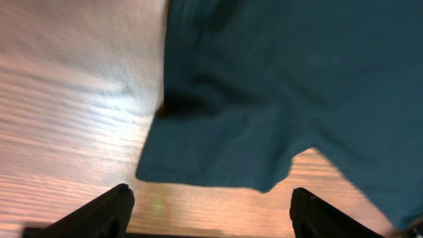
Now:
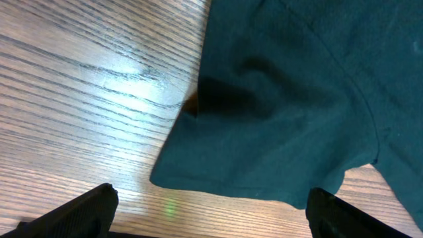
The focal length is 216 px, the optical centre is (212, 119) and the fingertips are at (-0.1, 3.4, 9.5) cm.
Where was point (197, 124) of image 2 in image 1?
[167, 126]
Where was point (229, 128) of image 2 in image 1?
[193, 127]
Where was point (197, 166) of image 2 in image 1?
[172, 160]
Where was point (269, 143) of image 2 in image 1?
[226, 136]
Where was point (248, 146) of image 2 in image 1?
[210, 140]
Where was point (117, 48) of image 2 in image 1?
[102, 72]
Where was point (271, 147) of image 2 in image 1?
[229, 140]
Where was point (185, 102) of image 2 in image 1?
[156, 110]
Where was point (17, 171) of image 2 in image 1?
[25, 178]
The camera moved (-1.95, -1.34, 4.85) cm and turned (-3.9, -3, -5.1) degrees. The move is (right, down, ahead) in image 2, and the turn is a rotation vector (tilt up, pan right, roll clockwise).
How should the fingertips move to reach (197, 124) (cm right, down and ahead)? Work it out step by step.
In image 1: (167, 126)
Lens distortion: small
Corrected for the turn = (167, 126) rotated by (3.9, 3, 5.1) degrees = (179, 108)
Shift in x = 179 - 197 = -18 px
Pixels from centre = 179 - 212 = -33 px
Depth = (focal length * move right - pixels from centre * move ahead) / shift = (216 * (-1.95) - (-33) * 4.85) / (-18) = (-421.2 - (-160.05)) / (-18) = -261.15 / (-18) = 14.5 cm
Right of the camera = (x - centre x) * depth / focal length = (197 - 212) * 14.5 / 216 = -1.0 cm
Down from the camera = (y - centre y) * depth / focal length = (124 - 119) * 14.5 / 216 = 0.3 cm
From the fingertips = (right, down, depth) - fingertips = (-1.0, 0.3, 14.5) - (-0.1, 3.4, 9.5) = (-0.9, -3.1, 5.0) cm
Between the fingers? no
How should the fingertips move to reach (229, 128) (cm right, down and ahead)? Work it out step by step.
In image 1: (193, 127)
Lens distortion: small
Corrected for the turn = (193, 127) rotated by (3.9, 3, 5.1) degrees = (204, 111)
Shift in x = 204 - 229 = -25 px
Pixels from centre = 204 - 212 = -8 px
Depth = (focal length * move right - pixels from centre * move ahead) / shift = (216 * (-1.95) - (-8) * 4.85) / (-25) = (-421.2 - (-38.8)) / (-25) = -382.4 / (-25) = 15.3 cm
Right of the camera = (x - centre x) * depth / focal length = (229 - 212) * 15.3 / 216 = 1.2 cm
Down from the camera = (y - centre y) * depth / focal length = (128 - 119) * 15.3 / 216 = 0.6 cm
From the fingertips = (right, down, depth) - fingertips = (1.2, 0.6, 15.3) - (-0.1, 3.4, 9.5) = (1.3, -2.8, 5.8) cm
Between the fingers? no
